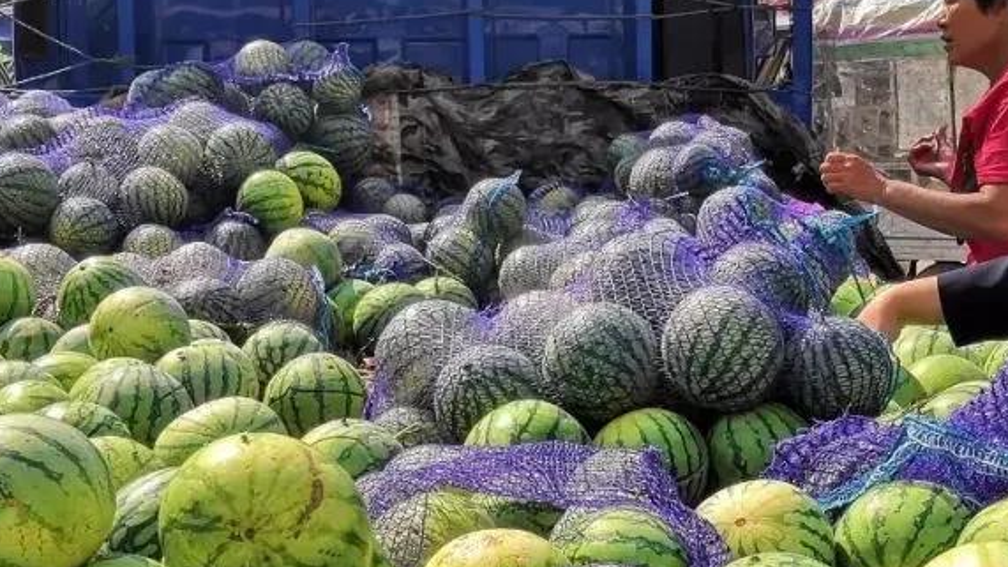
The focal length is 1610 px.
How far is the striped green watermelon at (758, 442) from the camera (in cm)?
373.0
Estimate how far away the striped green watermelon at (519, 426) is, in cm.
363.3
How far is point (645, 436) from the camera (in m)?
3.666
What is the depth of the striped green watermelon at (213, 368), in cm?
421.1
